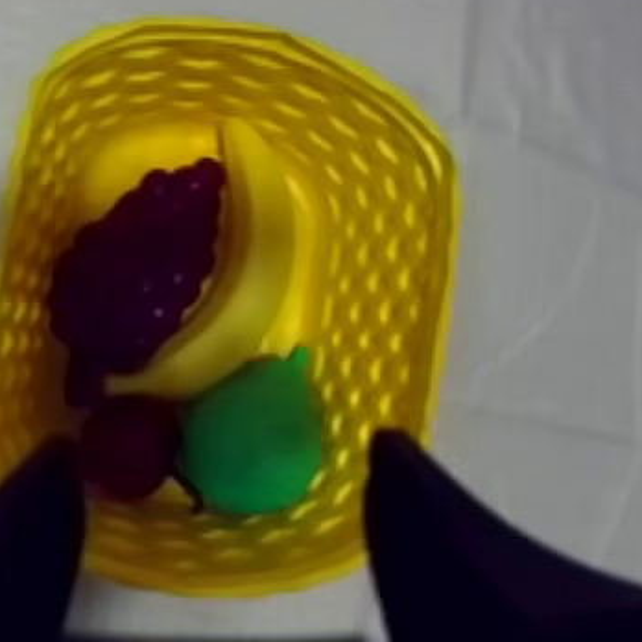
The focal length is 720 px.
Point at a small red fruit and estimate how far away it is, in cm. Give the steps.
Pixel: (128, 441)
Endpoints: (129, 395), (129, 502)
Size in pixels = 502 − 395 = 107 px
Physical size ≈ 4.8 cm
Distance = focal length × physical size / size in pixels = 720 × 4.8 / 107 = 32.3 cm
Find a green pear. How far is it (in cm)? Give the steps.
Pixel: (249, 439)
Endpoints: (180, 459), (324, 420)
Size in pixels = √((324 − 180)² + (459 − 420)²) = 149 px
Physical size ≈ 6.8 cm
Distance = focal length × physical size / size in pixels = 720 × 6.8 / 149 = 32.9 cm
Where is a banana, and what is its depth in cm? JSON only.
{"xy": [268, 253], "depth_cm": 34.4}
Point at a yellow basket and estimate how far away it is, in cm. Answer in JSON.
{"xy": [419, 225], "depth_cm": 30.8}
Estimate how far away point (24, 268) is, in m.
0.268
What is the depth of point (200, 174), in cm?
32.1
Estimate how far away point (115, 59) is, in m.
0.269
